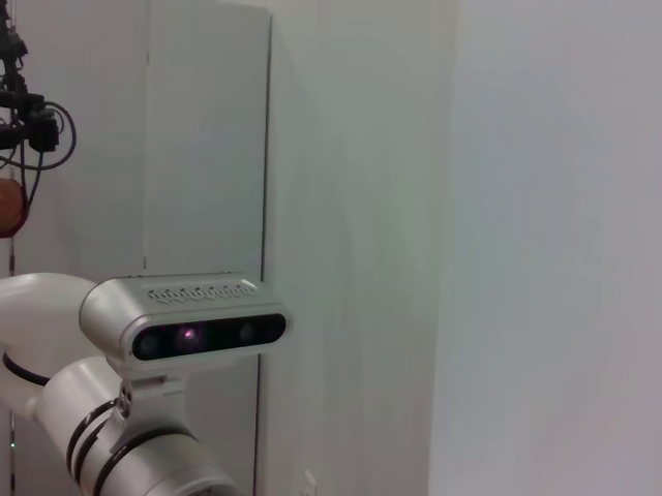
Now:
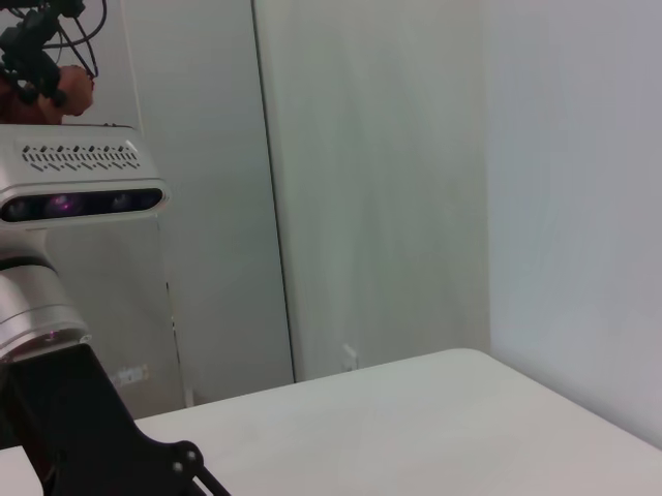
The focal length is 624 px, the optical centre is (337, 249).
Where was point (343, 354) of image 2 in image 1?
[304, 481]
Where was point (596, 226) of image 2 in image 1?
[520, 423]
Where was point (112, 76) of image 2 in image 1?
[126, 180]
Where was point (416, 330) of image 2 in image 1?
[374, 470]
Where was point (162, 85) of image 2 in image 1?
[172, 193]
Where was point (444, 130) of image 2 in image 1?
[418, 285]
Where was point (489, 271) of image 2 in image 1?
[433, 439]
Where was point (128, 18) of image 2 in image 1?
[151, 131]
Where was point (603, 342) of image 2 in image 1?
out of view
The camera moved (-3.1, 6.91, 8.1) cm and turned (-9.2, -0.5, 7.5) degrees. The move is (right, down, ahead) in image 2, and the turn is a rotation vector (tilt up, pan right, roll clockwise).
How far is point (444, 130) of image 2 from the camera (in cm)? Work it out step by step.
Match in image 1: (418, 285)
Lens distortion: small
Without the rotation = (418, 285) rotated by (9.2, 0.5, -7.5) degrees = (421, 173)
Parallax in y = 173 − 130 = 43 px
Pixels from centre = 173 − 249 = -76 px
Depth = (focal length × move down − pixels from centre × move ahead) ÷ parallax = (624 × 6.91 − (-76) × 8.1) ÷ 43 = (4311.84 − (-615.6)) ÷ 43 = 4927.44 ÷ 43 = 114.6 cm
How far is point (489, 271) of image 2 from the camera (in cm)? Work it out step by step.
Match in image 1: (433, 439)
Lens distortion: small
Without the rotation = (433, 439) rotated by (9.2, 0.5, -7.5) degrees = (452, 320)
Parallax in y = 320 − 271 = 49 px
Pixels from centre = 320 − 249 = 71 px
Depth = (focal length × move down − pixels from centre × move ahead) ÷ parallax = (624 × 6.91 − 71 × 8.1) ÷ 49 = (4311.84 − 575.1) ÷ 49 = 3736.74 ÷ 49 = 76.3 cm
